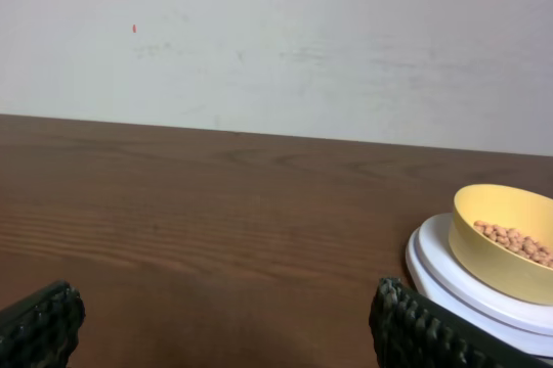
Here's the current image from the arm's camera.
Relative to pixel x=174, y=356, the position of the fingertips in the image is higher.
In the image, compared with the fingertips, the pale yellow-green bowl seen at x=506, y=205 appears higher.
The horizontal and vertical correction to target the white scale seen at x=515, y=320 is 8.8 in right and 5.4 in down.
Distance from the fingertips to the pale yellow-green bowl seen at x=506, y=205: 14.2 in.
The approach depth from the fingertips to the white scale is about 4.5 in.
